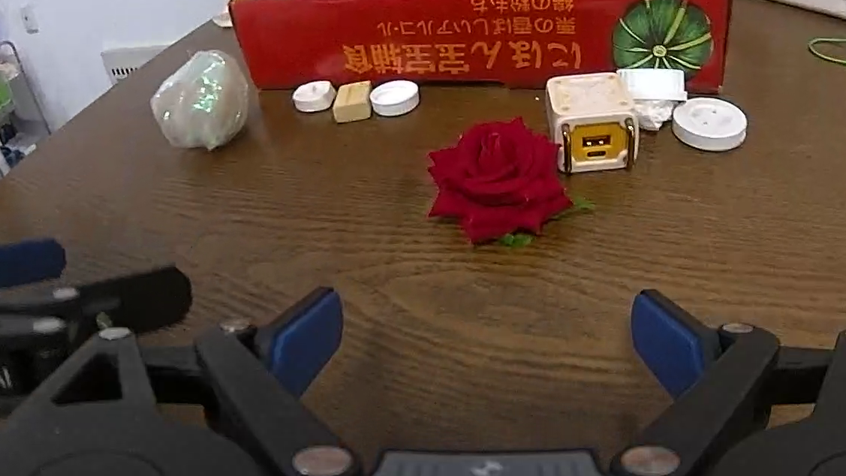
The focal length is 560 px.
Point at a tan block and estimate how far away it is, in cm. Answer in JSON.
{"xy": [351, 101], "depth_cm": 32.7}
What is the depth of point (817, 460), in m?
0.050
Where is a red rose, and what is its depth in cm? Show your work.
Position in the image: (496, 184)
Opposite edges: (431, 205), (558, 162)
Size in pixels = sqrt((558 - 431)**2 + (205 - 162)**2) = 134 px
True size ~ 5.6 cm
Distance = focal length * true size / size in pixels = 560 * 5.6 / 134 = 23.4 cm
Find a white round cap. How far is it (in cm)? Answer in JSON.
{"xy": [708, 125], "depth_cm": 27.1}
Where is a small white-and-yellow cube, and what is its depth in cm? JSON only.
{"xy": [594, 131], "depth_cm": 25.2}
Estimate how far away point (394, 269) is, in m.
0.224
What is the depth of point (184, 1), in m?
0.936
